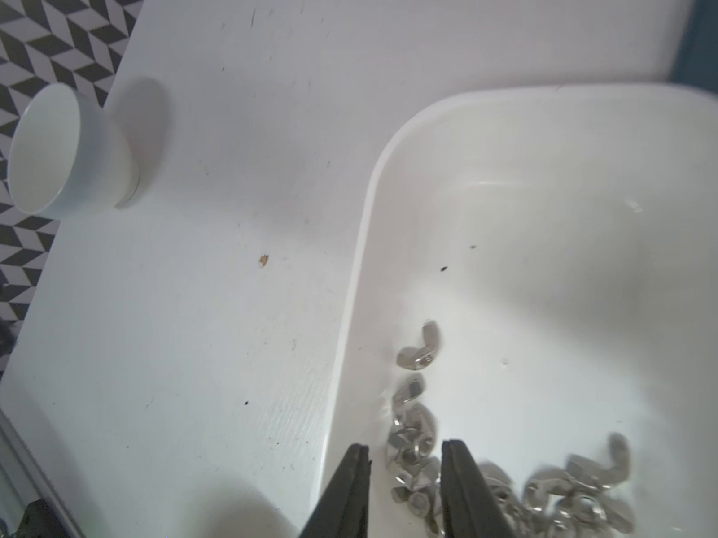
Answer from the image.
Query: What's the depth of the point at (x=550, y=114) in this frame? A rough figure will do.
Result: 12cm.
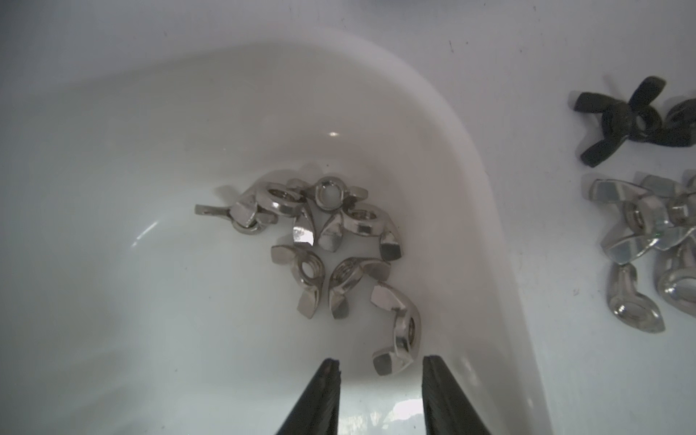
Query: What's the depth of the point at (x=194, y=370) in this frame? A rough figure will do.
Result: 12cm.
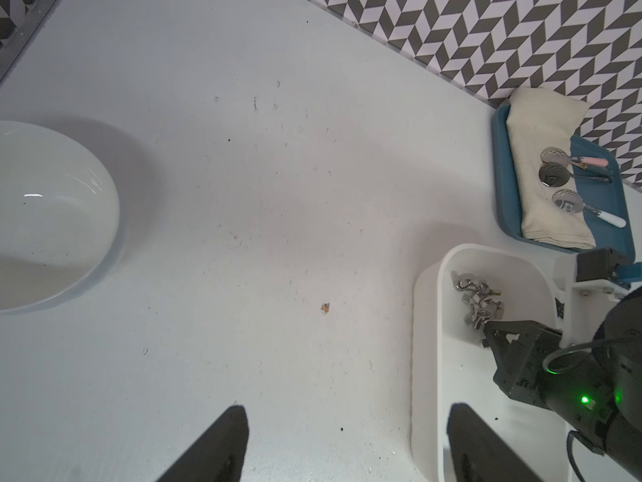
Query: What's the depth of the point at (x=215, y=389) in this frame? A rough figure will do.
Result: 24cm.
